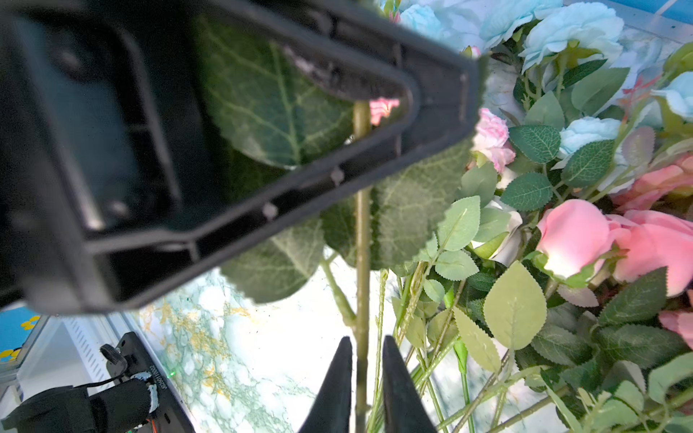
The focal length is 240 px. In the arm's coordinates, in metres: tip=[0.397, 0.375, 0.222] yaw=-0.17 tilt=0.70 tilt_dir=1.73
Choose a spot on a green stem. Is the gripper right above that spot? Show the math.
Green stem: at (362, 368)
Going straight down, the gripper lands at: (361, 349)
Offset right in the image ≈ 0.003 m
Offset up in the image ≈ -0.004 m
Image right, in the arm's axes = (cos(yaw), sin(yaw)) = (cos(-0.17), sin(-0.17)) = (0.986, -0.169)
Image up, in the arm's axes = (-sin(yaw), cos(yaw)) = (0.169, 0.986)
Move = offset right × image right + offset up × image up = 0.003 × (0.986, -0.169) + (-0.004) × (0.169, 0.986) = (0.002, -0.004) m
New position = tip + move = (0.397, 0.375) + (0.002, -0.004) = (0.399, 0.371) m
Length of the move = √(0.002² + (-0.004)²) = 0.004 m
Lined up (within 0.02 m)? 0.004 < 0.02, so yes
